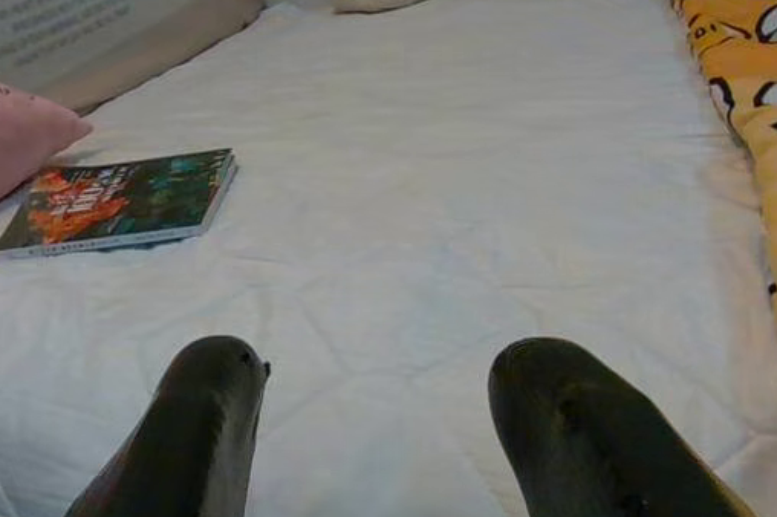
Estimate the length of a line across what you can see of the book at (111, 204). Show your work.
Real span: about 19.8 cm
Edges: (13, 215), (222, 193)
Span in the image = sqrt((222 - 13)^2 + (215 - 193)^2) = 210 px
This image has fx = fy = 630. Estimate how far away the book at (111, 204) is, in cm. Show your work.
Distance = focal length * real span / span in the image = 630 * 19.8 / 210 = 59.4 cm
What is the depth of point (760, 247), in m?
0.355
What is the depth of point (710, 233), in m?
0.377
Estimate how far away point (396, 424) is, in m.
0.320
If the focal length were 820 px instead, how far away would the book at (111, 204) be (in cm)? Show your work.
Distance = focal length * real span / span in the image = 820 * 19.8 / 210 = 77.3 cm
